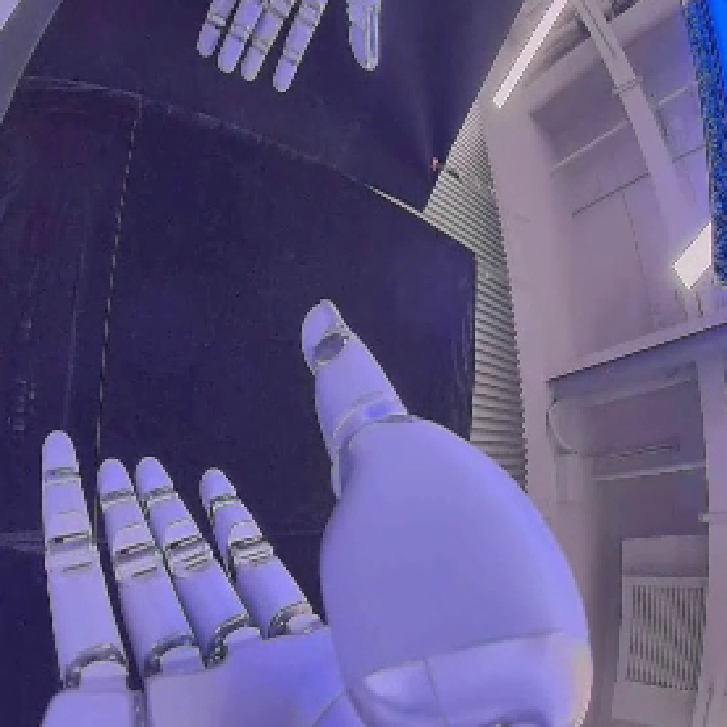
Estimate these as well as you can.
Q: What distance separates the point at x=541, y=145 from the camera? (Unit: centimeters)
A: 225.3 centimeters
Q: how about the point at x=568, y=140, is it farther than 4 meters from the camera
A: no
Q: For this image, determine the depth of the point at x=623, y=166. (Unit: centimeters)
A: 207.8 centimeters
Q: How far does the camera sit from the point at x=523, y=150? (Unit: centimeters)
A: 206.5 centimeters
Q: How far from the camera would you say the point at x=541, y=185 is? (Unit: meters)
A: 2.112 meters
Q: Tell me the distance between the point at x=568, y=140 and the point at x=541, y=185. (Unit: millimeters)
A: 543 millimeters
